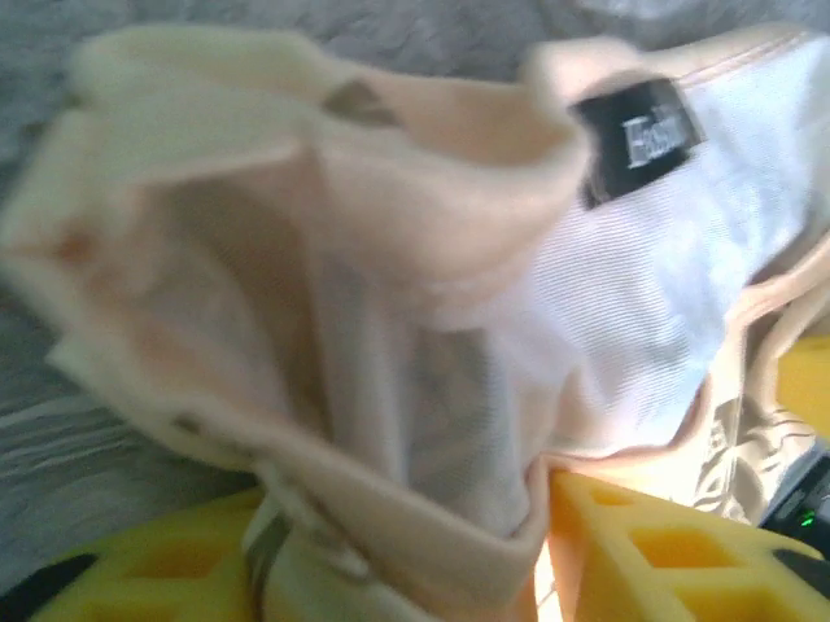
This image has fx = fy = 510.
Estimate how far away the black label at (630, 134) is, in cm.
9.8
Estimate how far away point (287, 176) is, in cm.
6.3
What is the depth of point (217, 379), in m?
0.068
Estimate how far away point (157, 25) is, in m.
0.061
